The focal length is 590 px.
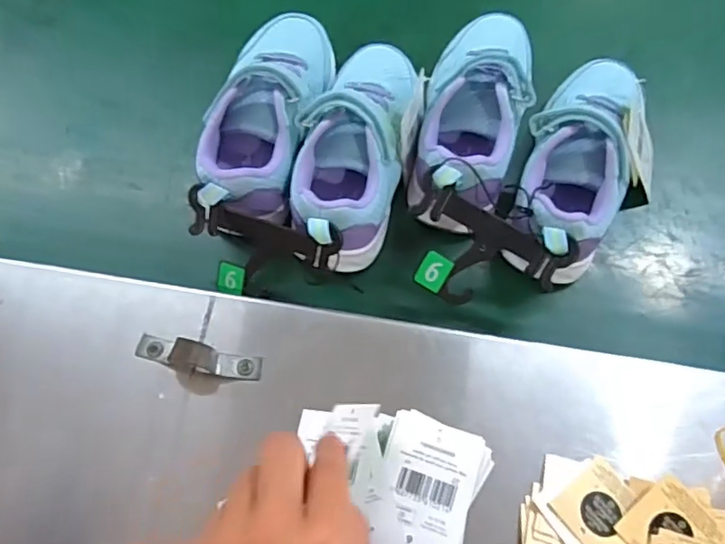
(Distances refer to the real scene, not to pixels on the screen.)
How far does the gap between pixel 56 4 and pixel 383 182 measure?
363 millimetres

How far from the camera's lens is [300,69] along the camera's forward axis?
41.8 cm

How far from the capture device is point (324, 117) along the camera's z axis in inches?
15.24

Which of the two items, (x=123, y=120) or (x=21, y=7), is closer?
(x=123, y=120)

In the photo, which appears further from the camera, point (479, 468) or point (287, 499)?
point (479, 468)

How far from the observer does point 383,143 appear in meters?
0.381

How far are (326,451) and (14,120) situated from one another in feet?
1.234

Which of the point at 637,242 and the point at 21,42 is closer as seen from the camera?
the point at 637,242

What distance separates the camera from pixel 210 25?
0.508 m

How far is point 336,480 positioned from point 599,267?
0.250 meters

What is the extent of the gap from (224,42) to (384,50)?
0.152 m

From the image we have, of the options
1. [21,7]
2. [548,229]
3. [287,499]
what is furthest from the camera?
[21,7]

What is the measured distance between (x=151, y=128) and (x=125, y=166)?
38mm

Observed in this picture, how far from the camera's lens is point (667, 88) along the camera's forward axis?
476 millimetres

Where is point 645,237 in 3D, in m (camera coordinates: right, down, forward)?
(0.207, -0.025, 0.429)

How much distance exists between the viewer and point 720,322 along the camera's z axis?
0.402 m

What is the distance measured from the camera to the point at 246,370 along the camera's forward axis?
36.1cm

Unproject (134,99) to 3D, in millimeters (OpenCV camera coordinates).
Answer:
(-185, -139, 476)

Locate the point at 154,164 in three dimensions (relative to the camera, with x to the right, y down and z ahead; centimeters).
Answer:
(-15.9, -8.2, 44.9)

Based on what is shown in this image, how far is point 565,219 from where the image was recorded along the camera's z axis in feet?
1.168

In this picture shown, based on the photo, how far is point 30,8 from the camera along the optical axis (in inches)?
20.50

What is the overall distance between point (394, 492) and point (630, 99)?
0.314 meters

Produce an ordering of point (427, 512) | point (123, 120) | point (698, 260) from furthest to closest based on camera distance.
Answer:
point (123, 120) > point (698, 260) > point (427, 512)
